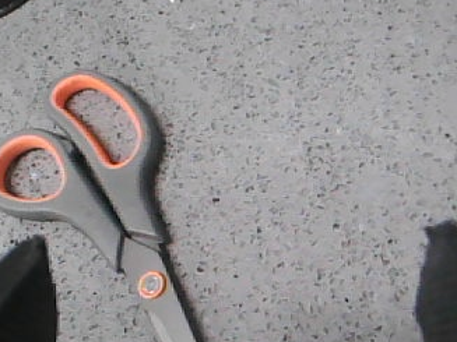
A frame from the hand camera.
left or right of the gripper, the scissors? left
